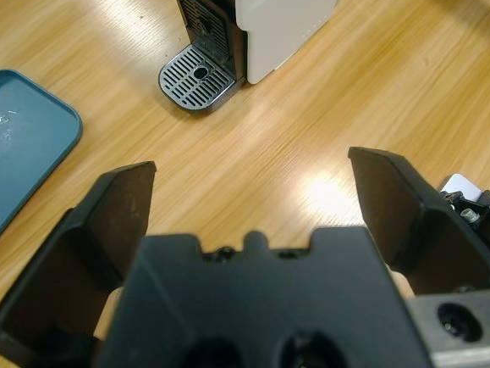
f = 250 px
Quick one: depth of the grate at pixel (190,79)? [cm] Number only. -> 32
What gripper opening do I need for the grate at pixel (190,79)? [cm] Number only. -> 8
